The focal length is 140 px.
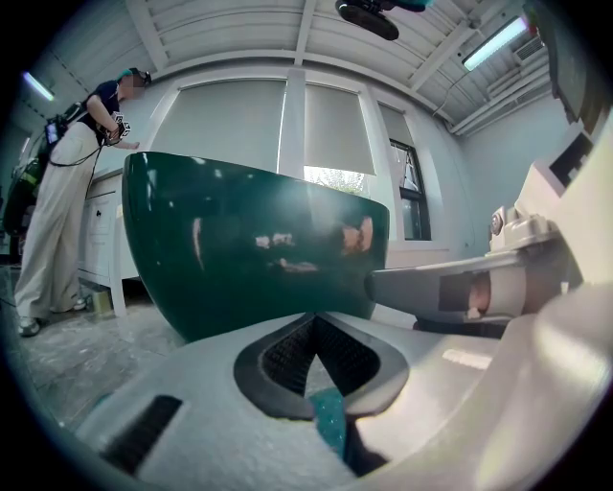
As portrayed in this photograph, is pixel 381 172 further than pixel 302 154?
Yes

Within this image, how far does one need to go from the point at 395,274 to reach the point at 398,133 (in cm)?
251.7

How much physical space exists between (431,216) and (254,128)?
2.45 m

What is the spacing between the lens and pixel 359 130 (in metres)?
1.44

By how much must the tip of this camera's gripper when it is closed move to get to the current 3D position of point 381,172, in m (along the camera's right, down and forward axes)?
(0.832, -0.884, 1.379)

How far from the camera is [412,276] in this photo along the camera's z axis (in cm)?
7.5

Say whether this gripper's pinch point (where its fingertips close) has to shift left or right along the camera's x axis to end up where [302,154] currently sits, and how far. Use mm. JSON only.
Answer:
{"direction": "left", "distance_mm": 81}

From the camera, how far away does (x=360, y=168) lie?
146.4 centimetres

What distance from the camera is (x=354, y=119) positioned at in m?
1.42

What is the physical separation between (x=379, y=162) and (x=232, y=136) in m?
1.67

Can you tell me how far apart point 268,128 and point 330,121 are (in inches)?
27.65

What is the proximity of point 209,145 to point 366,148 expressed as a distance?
1.75m

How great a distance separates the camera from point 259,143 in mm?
1241

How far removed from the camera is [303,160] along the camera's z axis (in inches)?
49.84

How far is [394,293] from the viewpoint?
0.09m

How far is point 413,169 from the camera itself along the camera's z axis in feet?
5.45

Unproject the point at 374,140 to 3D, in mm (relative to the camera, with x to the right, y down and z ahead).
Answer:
(800, -1281, 1491)

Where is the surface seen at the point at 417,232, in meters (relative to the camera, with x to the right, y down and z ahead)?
(1.462, -0.143, 1.702)

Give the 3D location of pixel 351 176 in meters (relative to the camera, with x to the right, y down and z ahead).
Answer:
(0.459, -0.737, 1.493)

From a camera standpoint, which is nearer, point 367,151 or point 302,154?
point 302,154

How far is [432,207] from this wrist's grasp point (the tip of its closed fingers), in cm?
232.3

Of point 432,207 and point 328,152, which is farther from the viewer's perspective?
point 432,207

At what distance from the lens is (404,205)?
1722mm

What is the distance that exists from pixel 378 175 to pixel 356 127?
0.66 m
